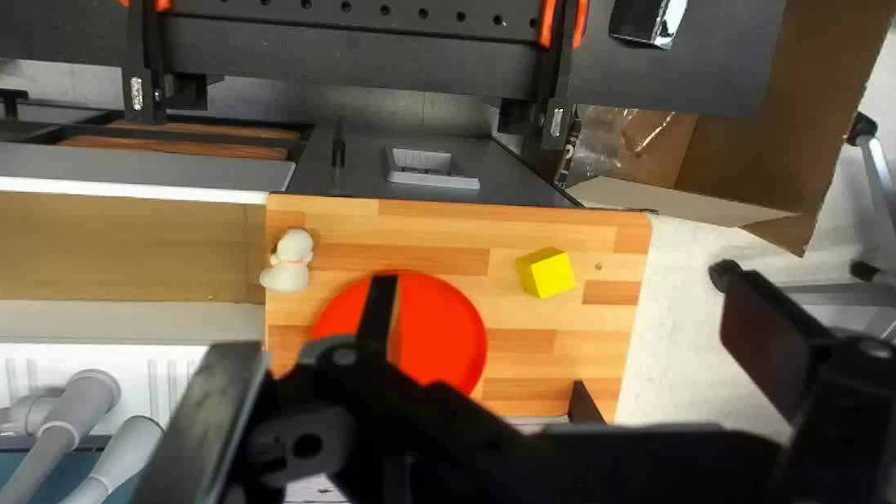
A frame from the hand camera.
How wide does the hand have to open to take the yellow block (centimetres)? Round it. Roughly 5 centimeters.
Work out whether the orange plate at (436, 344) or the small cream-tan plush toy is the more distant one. I'd go with the orange plate.
